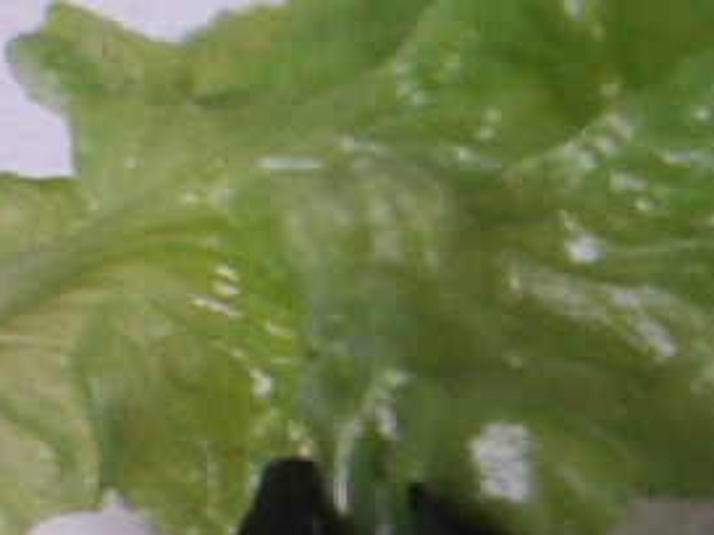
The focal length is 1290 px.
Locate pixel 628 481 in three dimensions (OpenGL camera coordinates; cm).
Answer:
(2.1, -1.7, -10.2)

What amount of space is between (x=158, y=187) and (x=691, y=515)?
7.6cm

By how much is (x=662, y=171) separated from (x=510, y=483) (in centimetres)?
3.6

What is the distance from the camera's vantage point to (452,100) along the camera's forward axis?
130 mm

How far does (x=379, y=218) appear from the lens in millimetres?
123

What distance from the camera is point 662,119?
0.403 ft

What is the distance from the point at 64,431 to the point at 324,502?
0.040 m

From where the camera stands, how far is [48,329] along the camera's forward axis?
14.5 centimetres

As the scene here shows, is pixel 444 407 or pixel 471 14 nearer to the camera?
pixel 444 407

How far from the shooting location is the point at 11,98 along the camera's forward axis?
22.7cm

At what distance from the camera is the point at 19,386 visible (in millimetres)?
143

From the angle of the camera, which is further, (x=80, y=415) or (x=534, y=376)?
(x=80, y=415)

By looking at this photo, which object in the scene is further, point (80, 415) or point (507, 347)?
point (80, 415)

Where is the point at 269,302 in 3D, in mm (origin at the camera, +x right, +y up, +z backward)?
(-9, -4, -130)

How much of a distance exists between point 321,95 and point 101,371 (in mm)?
37

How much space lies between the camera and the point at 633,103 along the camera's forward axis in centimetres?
12.6

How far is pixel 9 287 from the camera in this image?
148 millimetres

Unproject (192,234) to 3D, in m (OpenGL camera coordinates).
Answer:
(-0.017, 0.003, -0.137)

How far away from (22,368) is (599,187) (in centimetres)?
6.7

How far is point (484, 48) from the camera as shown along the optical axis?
0.131 m
